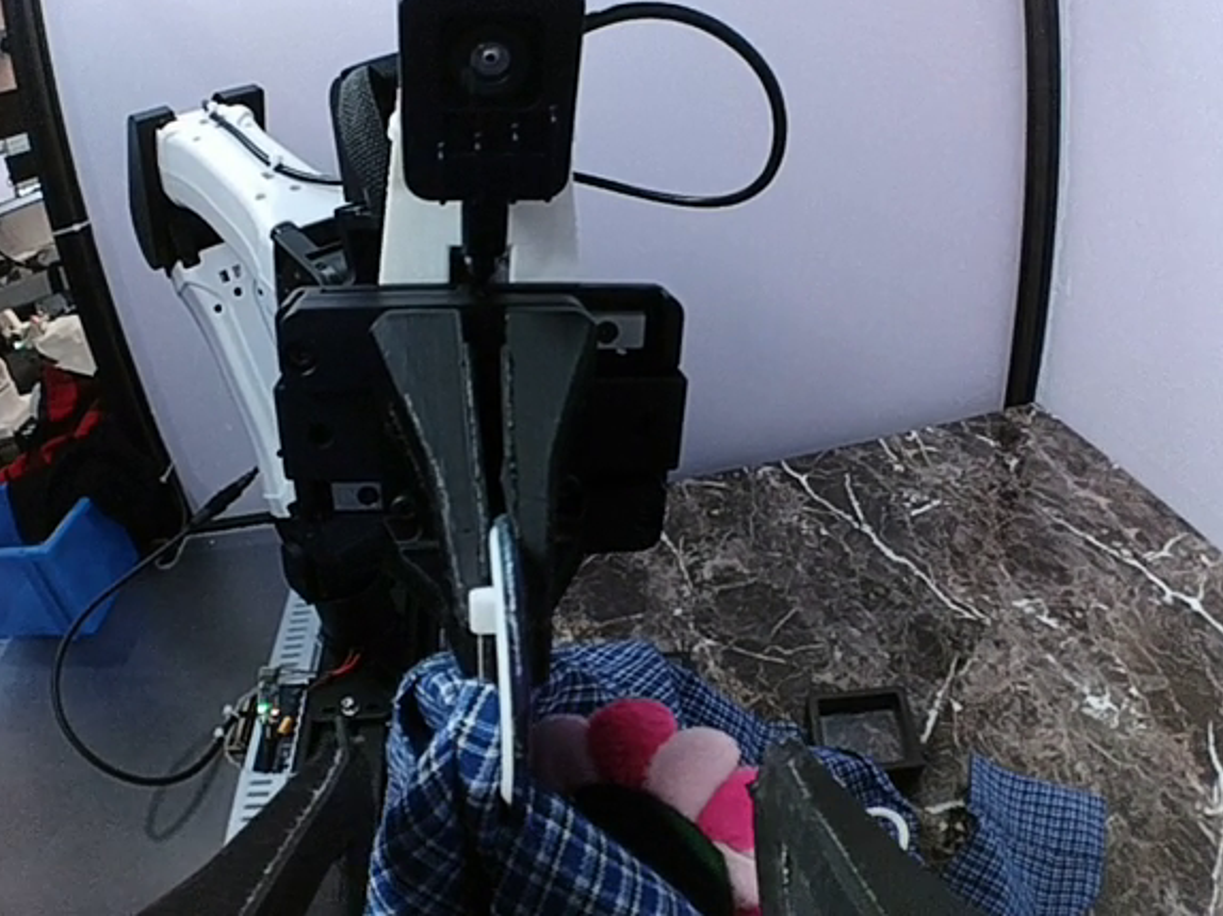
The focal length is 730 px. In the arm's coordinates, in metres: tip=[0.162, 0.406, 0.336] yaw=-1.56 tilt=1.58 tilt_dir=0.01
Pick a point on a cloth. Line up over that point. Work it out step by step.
Cloth: at (452, 851)
Spot straight below the gripper: (569, 790)
Offset right in the image: about -0.016 m
Offset up in the image: about -0.010 m
Image right, in the arm's axes = (cos(yaw), sin(yaw)) = (cos(-1.56), sin(-1.56)) = (0.011, -1.000)
Image up, in the arm's axes = (-sin(yaw), cos(yaw)) = (1.000, 0.011)
Move = offset right * image right + offset up * image up = -0.016 * (0.011, -1.000) + (-0.010) * (1.000, 0.011) = (-0.010, 0.016) m
Goal = tip + move = (0.162, 0.406) + (-0.010, 0.016) = (0.152, 0.422) m
Length of the move = sqrt((-0.010)^2 + 0.016^2) = 0.019 m
Lined up already (within 0.02 m)? 0.019 < 0.02, so yes
